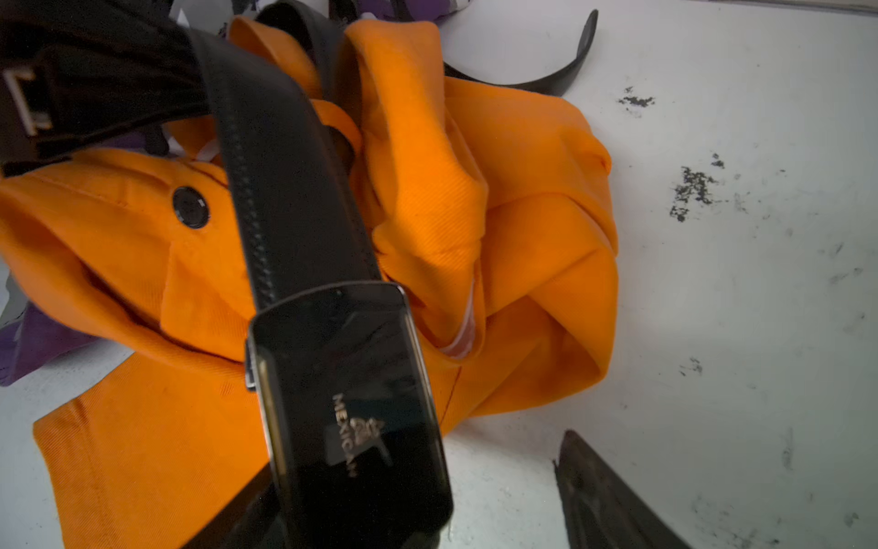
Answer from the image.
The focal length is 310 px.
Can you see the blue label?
no
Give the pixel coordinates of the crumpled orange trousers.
(532, 246)
